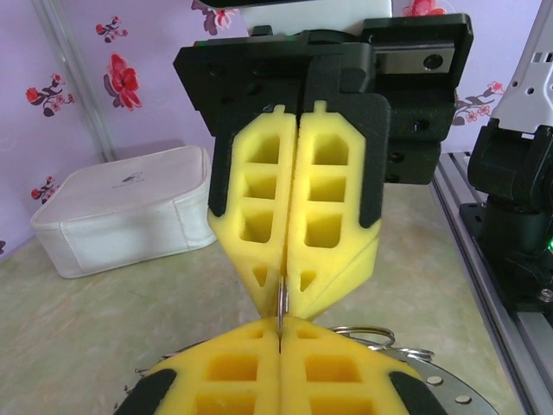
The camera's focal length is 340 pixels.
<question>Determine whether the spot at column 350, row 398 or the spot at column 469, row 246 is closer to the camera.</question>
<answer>the spot at column 350, row 398</answer>
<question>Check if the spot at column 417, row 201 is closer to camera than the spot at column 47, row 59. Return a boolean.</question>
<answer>true</answer>
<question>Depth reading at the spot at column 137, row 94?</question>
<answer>75.4 cm</answer>
